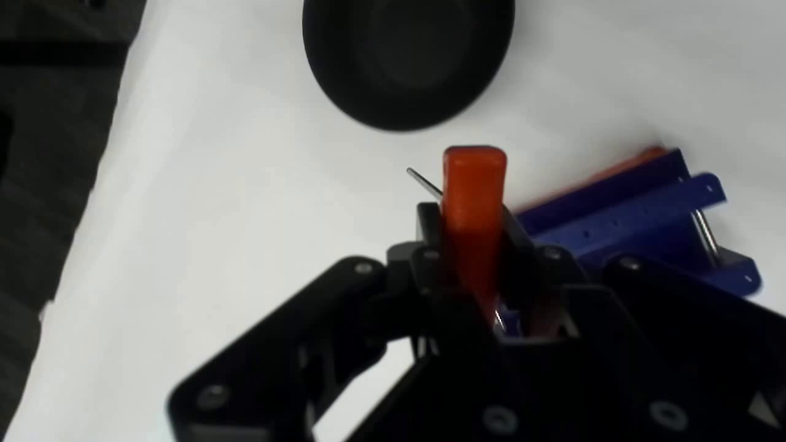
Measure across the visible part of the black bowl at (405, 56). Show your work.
Real size ≈ 16.2 cm
Edges: (310, 65), (499, 65)
Size in the image = 499 - 310 = 189 px
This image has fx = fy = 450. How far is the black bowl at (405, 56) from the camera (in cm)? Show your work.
Depth = focal length · real size / size in the image = 450 · 16.2 / 189 = 38.6 cm
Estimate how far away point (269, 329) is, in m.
0.10
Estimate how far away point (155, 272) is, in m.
0.52
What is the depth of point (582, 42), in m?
0.40
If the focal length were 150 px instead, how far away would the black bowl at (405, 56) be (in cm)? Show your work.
Depth = focal length · real size / size in the image = 150 · 16.2 / 189 = 12.9 cm
